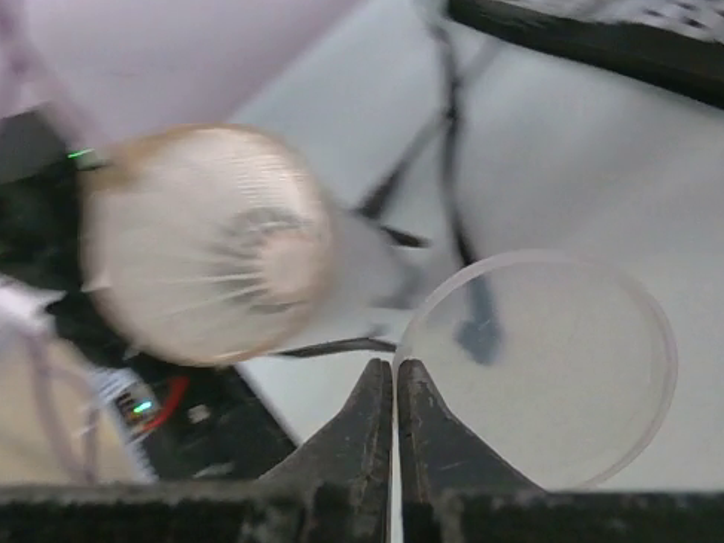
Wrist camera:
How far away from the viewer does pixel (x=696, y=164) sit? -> 53.3 centimeters or so.
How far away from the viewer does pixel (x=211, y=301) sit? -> 18.6 centimeters or so.
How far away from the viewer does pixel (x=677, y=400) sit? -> 44.0 centimeters or so.
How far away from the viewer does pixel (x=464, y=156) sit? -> 64.5 centimeters or so.
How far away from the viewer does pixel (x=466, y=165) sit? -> 63.7 centimeters or so.
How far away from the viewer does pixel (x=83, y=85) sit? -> 77.5 centimeters or so.
